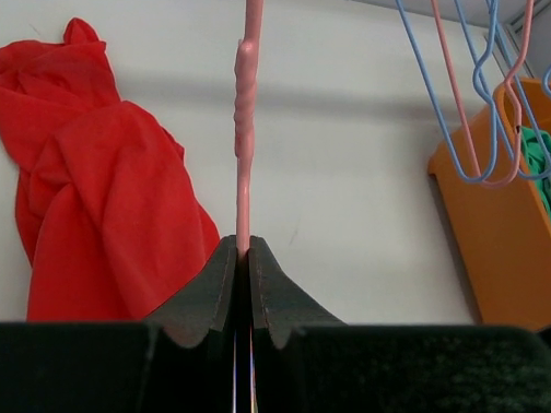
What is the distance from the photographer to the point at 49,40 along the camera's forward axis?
0.54m

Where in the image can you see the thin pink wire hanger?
(246, 99)

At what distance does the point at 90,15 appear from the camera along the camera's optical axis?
581 mm

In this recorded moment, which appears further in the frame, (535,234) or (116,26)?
(116,26)

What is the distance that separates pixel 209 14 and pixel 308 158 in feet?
0.93

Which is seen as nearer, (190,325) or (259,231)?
(190,325)

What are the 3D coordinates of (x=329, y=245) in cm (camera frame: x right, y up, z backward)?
(7.2, -5.2, -58.6)

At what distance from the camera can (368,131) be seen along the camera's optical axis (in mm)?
696

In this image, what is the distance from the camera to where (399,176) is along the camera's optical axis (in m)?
0.68

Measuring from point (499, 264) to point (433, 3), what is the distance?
0.51m

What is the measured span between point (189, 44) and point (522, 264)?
21.26 inches

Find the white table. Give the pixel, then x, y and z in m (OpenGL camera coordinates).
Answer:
[355, 176], at (0.119, 0.045, -0.650)

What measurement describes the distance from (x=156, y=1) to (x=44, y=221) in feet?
1.35

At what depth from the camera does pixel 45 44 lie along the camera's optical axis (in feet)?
1.72

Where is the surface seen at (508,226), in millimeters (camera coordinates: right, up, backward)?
(296, -25, -562)

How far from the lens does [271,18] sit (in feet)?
2.35

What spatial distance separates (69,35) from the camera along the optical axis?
52.9cm

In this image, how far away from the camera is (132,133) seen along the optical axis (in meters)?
0.47

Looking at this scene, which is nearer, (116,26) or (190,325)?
(190,325)
